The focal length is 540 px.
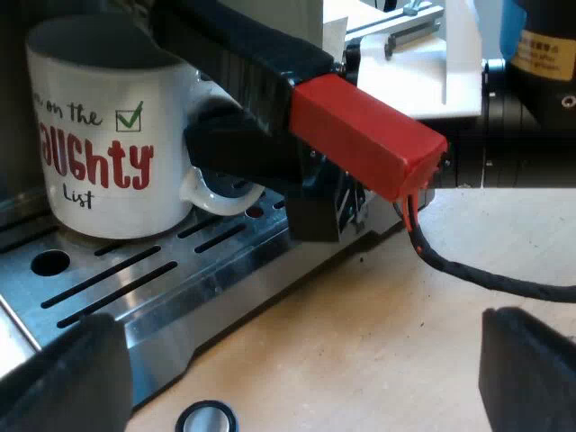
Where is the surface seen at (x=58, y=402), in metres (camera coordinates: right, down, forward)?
(-0.039, 0.028, 0.090)

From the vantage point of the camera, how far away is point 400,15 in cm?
66.7

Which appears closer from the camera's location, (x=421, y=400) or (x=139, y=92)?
(x=139, y=92)

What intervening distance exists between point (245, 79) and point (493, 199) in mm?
338

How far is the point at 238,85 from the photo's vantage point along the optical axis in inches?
7.16

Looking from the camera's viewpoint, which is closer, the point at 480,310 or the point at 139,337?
the point at 139,337

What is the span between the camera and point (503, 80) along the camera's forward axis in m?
0.24

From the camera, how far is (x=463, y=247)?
41.3 centimetres

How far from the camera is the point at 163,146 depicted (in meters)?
0.26

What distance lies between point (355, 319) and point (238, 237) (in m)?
0.10

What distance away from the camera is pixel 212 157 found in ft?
0.87

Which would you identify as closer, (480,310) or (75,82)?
(75,82)

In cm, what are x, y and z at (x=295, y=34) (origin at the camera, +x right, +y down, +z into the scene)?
(0.0, -14.7, 41.2)

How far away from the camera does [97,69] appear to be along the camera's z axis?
0.23 meters

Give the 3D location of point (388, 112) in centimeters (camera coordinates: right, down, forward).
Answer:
(2.8, -3.5, 16.3)

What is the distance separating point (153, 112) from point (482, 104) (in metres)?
0.14

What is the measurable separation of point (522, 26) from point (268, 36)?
0.357ft

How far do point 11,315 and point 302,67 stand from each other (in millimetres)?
185

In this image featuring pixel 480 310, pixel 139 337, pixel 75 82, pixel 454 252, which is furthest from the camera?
pixel 454 252

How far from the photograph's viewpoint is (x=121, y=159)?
0.26m

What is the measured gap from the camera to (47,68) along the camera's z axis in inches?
9.19

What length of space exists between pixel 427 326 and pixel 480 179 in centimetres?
13.0

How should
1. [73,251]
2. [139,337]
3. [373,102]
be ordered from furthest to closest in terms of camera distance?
[73,251] > [139,337] > [373,102]
